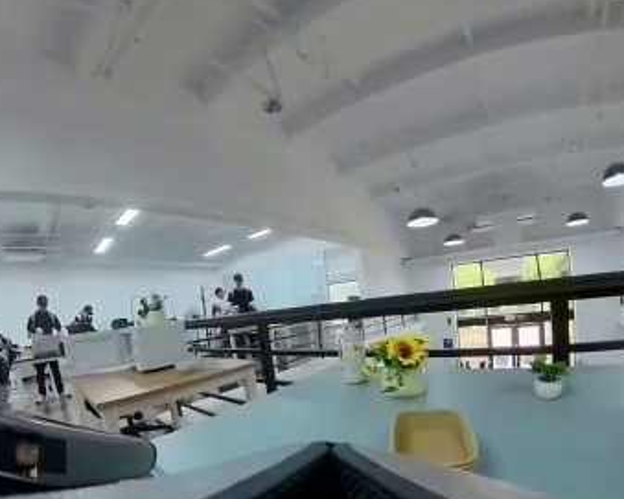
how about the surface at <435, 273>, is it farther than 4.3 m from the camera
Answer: yes
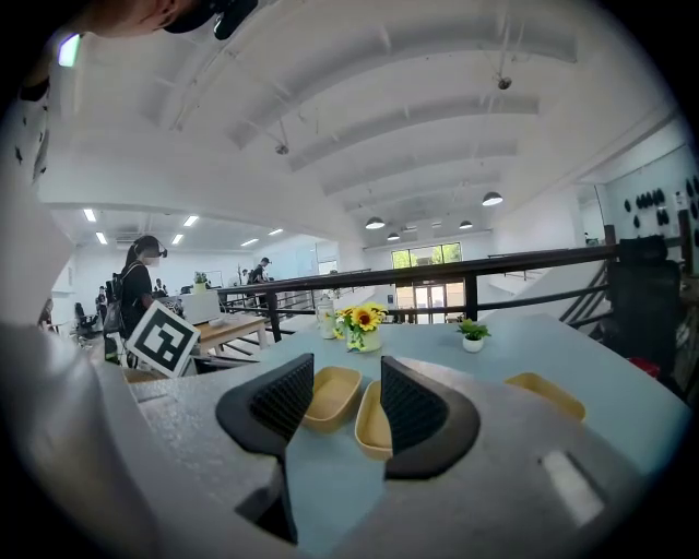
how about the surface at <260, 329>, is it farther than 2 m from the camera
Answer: no
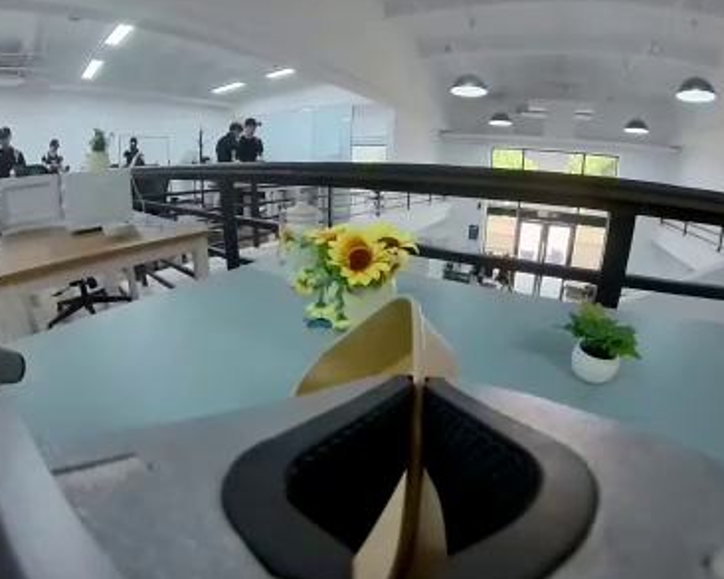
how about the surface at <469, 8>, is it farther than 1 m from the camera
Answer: yes
